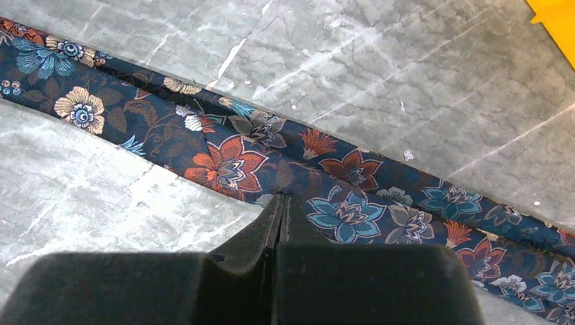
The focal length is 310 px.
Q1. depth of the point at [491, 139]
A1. around 18.5 cm

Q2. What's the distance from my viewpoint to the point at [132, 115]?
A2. around 15.4 cm

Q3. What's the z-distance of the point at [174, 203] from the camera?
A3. around 18.2 cm

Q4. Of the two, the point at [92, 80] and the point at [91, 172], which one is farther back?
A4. the point at [91, 172]

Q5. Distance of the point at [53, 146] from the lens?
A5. around 17.1 cm

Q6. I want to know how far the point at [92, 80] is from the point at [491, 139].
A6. around 22.7 cm

